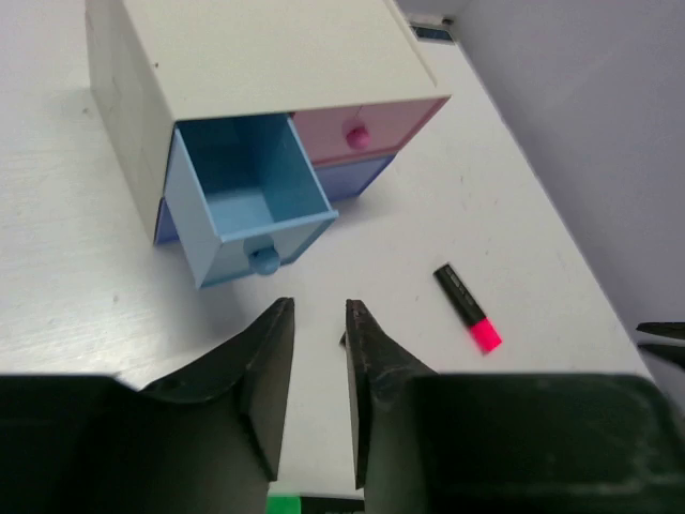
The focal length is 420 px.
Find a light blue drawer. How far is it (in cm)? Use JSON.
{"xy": [242, 241], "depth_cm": 21.9}
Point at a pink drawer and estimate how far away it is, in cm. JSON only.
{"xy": [396, 118], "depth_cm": 34.7}
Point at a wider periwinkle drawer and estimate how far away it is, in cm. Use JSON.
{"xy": [348, 177], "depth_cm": 40.9}
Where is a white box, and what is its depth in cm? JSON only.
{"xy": [268, 54], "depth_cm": 27.4}
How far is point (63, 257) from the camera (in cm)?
31.9
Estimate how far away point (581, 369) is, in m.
0.520
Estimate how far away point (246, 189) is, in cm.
30.8
